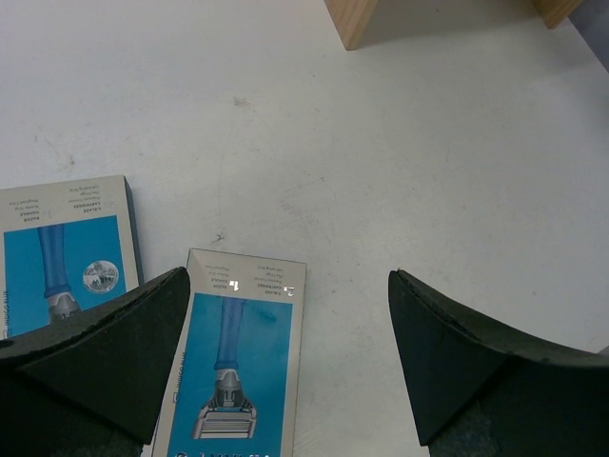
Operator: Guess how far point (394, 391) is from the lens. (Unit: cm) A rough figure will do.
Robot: Around 38 cm.
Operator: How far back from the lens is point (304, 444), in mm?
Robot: That's 342 mm.
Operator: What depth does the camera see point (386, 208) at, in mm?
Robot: Roughly 442 mm.
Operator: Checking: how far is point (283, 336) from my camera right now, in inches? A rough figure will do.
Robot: About 13 in.
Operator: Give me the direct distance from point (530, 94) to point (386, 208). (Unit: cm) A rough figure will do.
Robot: Roughly 33 cm.
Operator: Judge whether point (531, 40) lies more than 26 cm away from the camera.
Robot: yep
